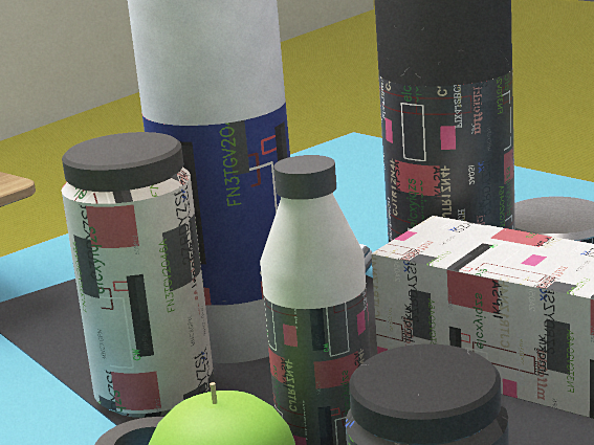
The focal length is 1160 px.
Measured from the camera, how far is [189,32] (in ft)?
2.17

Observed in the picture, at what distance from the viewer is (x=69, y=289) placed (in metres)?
0.86

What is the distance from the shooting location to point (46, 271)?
0.91 meters

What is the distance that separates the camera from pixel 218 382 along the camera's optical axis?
710mm

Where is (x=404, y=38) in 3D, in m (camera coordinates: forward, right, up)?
(0.721, 0.067, 0.115)

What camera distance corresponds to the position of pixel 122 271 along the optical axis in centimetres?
63.9

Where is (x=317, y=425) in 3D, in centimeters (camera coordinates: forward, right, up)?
(59.0, 1.1, -10.3)

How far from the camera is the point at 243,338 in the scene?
72.7cm

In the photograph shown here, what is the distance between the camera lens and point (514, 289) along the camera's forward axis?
636 mm

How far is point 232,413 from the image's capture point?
542 millimetres

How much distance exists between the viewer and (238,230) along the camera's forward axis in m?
0.70

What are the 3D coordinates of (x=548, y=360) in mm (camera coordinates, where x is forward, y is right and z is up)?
(637, 139, -77)
